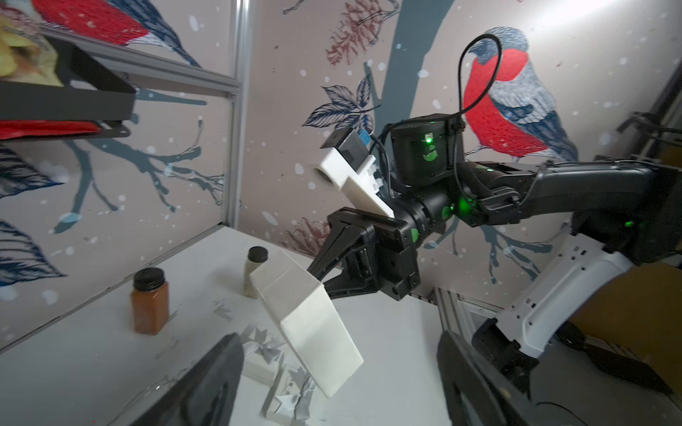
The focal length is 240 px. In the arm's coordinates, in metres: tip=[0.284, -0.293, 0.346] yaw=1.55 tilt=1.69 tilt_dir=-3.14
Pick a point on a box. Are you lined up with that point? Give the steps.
Box: pixel (309, 323)
Spot straight below the gripper: below the image
Error right in the image: about -0.012 m
Error up in the image: about 0.036 m
Image right, in the arm's axes = (cos(yaw), sin(yaw)) = (cos(1.55), sin(1.55)) = (0.021, 1.000)
Image up, in the arm's axes = (-sin(yaw), cos(yaw)) = (-1.000, 0.021)
Move = error right * image right + error up * image up = -0.012 * (0.021, 1.000) + 0.036 * (-1.000, 0.021) = (-0.036, -0.011) m
New position = tip + move = (0.284, -0.293) + (-0.036, -0.011) = (0.248, -0.304) m
Distance to move = sqrt((-0.036)^2 + (-0.011)^2) = 0.038 m
Lined up (within 0.02 m)? 0.038 >= 0.02, so no
